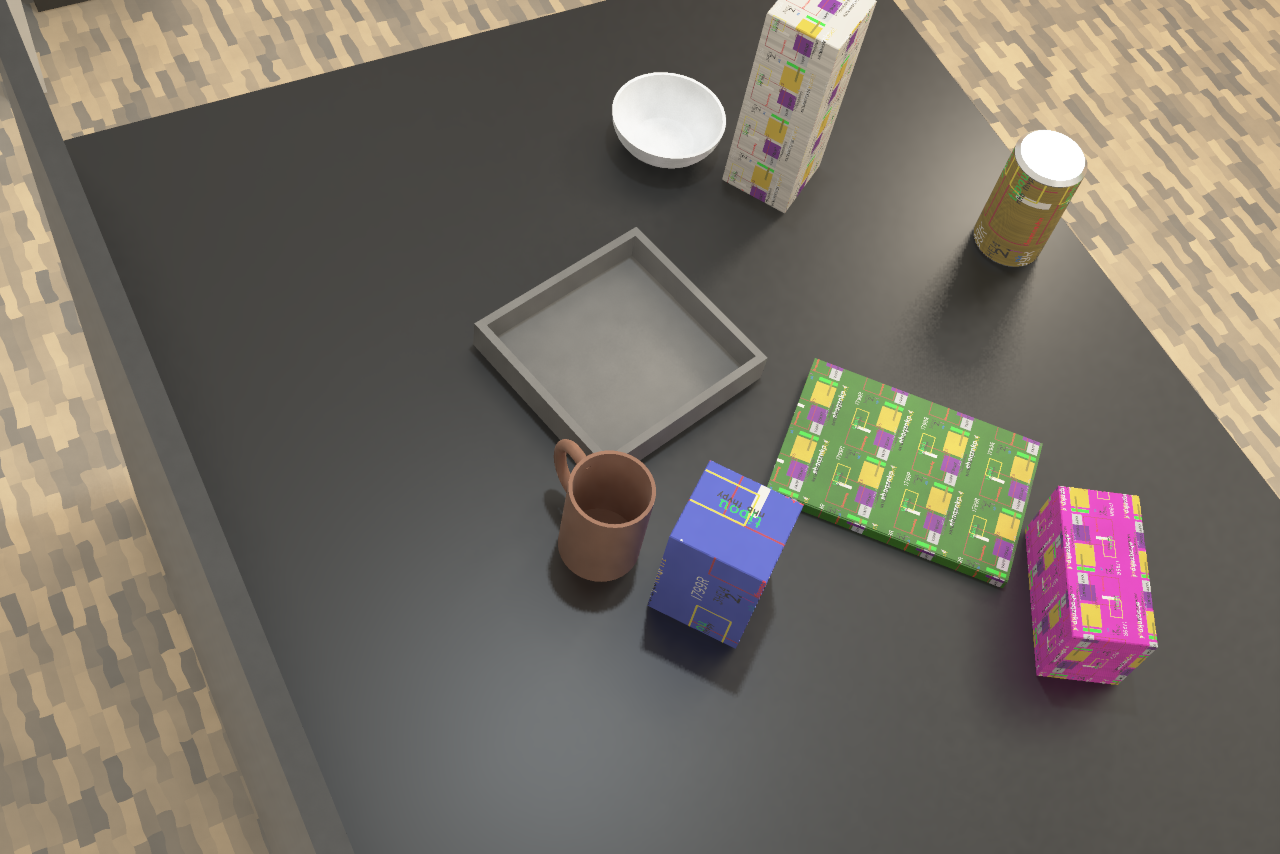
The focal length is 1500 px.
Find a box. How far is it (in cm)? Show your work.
Location: (722, 553)
Endpoints: (673, 530), (769, 576)
Size in the image = √((769 - 673)² + (576 - 530)²) = 106 px
Real size ≈ 7.6 cm
Depth = focal length × real size / size in the image = 1500 × 7.6 / 106 = 107.5 cm
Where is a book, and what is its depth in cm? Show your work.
Location: (907, 472)
Endpoints: (789, 428), (1023, 516)
Size in the image = √((1023 - 789)² + (516 - 428)²) = 250 px
Real size ≈ 20.7 cm
Depth = focal length × real size / size in the image = 1500 × 20.7 / 250 = 124.2 cm
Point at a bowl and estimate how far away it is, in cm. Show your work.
Location: (668, 119)
Endpoints: (613, 120), (725, 120)
Size in the image = 725 - 613 = 112 px
Real size ≈ 10.6 cm
Depth = focal length × real size / size in the image = 1500 × 10.6 / 112 = 142.0 cm
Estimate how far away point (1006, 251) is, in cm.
138.1
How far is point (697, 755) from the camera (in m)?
1.113
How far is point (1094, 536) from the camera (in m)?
1.168
